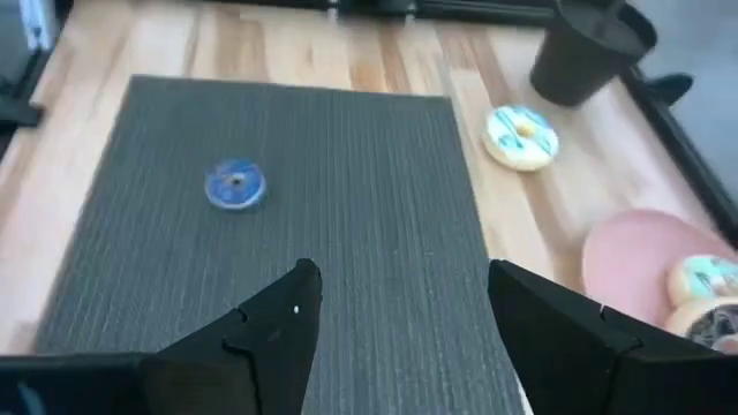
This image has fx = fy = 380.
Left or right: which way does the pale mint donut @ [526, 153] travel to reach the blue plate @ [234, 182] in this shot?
left

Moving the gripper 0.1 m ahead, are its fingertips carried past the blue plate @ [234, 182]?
nope

